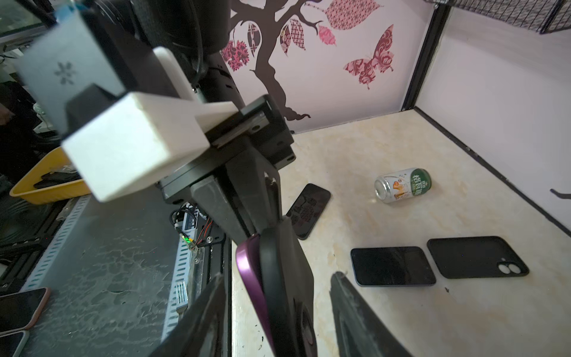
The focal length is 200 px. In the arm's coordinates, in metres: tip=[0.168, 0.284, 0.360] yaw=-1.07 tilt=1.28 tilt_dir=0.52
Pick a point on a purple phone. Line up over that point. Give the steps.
Purple phone: at (248, 249)
Going straight down, the gripper lands at: (274, 283)
Gap right in the picture ≈ -0.014 m
Gap up in the picture ≈ 0.014 m
Picture right, in the arm's axes = (cos(yaw), sin(yaw)) = (cos(-1.07), sin(-1.07)) = (0.480, -0.877)
Picture up, in the arm's axes = (-sin(yaw), cos(yaw)) = (0.877, 0.480)
Move = gap right · picture right + gap up · picture up = -0.014 · (0.480, -0.877) + 0.014 · (0.877, 0.480) = (0.006, 0.019) m
Target = tip + move = (0.168, 0.284) + (0.006, 0.019) = (0.174, 0.303) m
Distance to move = √(0.006² + 0.019²) = 0.01992 m
Lined up to begin with (within 0.02 m)? 0.01992 < 0.02, so yes
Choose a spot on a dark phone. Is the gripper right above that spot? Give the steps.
Dark phone: at (395, 265)
Going straight down, the gripper lands at: (274, 283)
Gap right in the picture ≈ 0.218 m
Gap up in the picture ≈ 0.132 m
Picture right, in the arm's axes = (cos(yaw), sin(yaw)) = (cos(-1.07), sin(-1.07)) = (0.480, -0.877)
Picture up, in the arm's axes = (-sin(yaw), cos(yaw)) = (0.877, 0.480)
Move = gap right · picture right + gap up · picture up = 0.218 · (0.480, -0.877) + 0.132 · (0.877, 0.480) = (0.220, -0.128) m
Target = tip + move = (0.168, 0.284) + (0.220, -0.128) = (0.388, 0.156) m
Distance to move = √(0.220² + (-0.128)²) = 0.255 m
Lined up (within 0.02 m)? 0.255 ≥ 0.02, so no
